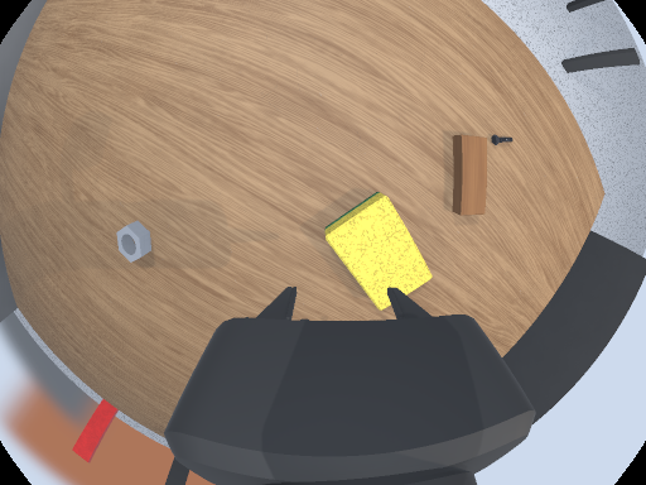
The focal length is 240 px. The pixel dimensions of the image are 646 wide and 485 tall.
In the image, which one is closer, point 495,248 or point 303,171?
point 303,171

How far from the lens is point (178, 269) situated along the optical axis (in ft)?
0.76

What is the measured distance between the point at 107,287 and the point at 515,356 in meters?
0.85

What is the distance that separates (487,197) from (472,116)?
0.283 ft

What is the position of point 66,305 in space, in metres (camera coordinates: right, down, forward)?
(-0.526, 0.128, 0.261)

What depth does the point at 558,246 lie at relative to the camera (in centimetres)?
22.8

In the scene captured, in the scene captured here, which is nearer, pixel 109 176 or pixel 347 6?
pixel 347 6

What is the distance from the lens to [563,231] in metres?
0.22

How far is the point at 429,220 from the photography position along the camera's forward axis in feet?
0.70

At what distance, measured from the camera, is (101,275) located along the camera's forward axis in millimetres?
235

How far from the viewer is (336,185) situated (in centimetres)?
20.3

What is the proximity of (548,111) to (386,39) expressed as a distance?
0.23 meters

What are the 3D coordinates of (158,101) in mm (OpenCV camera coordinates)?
(-167, -142, 167)

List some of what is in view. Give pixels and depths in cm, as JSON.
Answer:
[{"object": "nut", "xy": [128, 243], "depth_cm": 20.8}, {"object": "bolt", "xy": [500, 139], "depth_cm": 17.7}, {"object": "block", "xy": [469, 174], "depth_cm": 18.2}, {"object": "sponge", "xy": [377, 249], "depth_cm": 19.4}]

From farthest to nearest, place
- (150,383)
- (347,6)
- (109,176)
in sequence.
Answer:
(150,383)
(109,176)
(347,6)

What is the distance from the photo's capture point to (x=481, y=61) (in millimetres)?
154

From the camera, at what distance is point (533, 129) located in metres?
0.18

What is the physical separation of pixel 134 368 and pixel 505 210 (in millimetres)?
642
